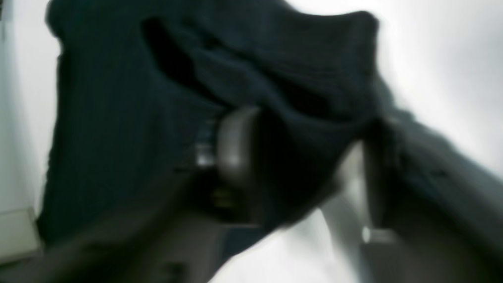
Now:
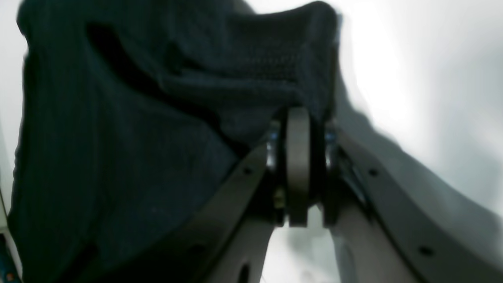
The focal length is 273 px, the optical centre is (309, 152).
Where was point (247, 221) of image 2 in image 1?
on the gripper
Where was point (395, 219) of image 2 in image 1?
on the gripper
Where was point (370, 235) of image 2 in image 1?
on the gripper
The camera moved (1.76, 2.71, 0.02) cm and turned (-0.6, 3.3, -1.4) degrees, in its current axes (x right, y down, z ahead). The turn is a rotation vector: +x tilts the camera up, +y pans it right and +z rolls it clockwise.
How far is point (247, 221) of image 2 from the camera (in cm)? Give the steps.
Match in image 1: it moves with the camera, so can't triangulate
Depth: about 6.9 cm
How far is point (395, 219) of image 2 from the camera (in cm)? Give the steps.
Match in image 1: it moves with the camera, so can't triangulate
Depth: about 6.5 cm
